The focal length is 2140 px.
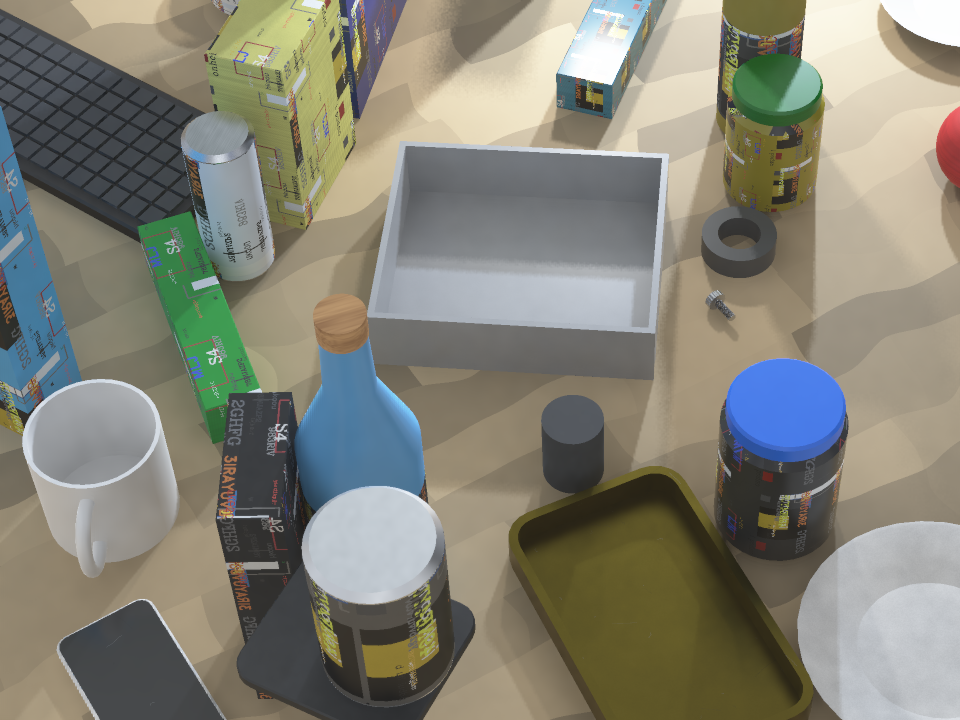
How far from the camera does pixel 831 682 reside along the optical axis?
135.4 centimetres

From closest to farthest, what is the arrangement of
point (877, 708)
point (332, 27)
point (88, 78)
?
point (877, 708) < point (332, 27) < point (88, 78)

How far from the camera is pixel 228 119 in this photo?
1.534m

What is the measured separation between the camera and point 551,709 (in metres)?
1.367

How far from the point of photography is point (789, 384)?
1.369 m

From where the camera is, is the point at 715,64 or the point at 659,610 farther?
the point at 715,64

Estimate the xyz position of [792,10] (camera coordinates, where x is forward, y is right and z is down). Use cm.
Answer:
(158.4, 23.1, -25.9)

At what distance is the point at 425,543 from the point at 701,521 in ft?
1.229

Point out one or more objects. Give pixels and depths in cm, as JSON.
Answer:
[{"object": "mug", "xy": [98, 451], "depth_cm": 150.2}, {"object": "can", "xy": [380, 595], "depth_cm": 108.0}]

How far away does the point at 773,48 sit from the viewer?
1606 mm

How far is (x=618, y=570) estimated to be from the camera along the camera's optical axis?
4.689ft

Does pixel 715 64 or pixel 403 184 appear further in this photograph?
pixel 715 64

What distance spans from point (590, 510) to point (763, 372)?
16.5 centimetres

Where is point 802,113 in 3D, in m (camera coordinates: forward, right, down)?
(1.558, 0.235, -0.180)

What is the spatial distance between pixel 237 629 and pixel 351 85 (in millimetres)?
486

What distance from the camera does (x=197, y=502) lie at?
4.869 feet

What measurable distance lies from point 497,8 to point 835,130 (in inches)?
12.19

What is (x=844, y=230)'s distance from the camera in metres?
1.621
